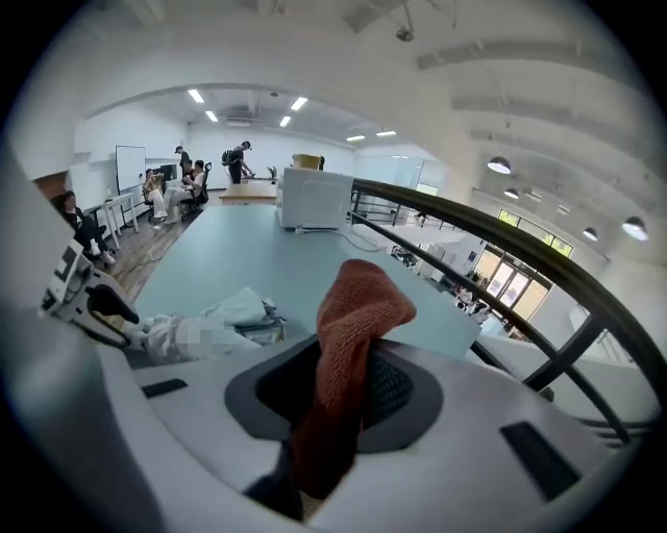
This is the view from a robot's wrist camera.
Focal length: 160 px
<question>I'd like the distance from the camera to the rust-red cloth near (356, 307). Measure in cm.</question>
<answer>About 9.6 centimeters.</answer>
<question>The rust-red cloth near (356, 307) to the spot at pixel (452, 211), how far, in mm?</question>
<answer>~553 millimeters</answer>
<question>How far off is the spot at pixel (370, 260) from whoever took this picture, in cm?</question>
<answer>The depth is 54.2 centimeters.</answer>
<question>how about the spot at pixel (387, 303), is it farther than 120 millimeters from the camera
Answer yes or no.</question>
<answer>No.</answer>
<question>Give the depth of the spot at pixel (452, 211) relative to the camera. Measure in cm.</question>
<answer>44.9 centimeters.</answer>
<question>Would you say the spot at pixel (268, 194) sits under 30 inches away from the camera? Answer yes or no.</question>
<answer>No.</answer>
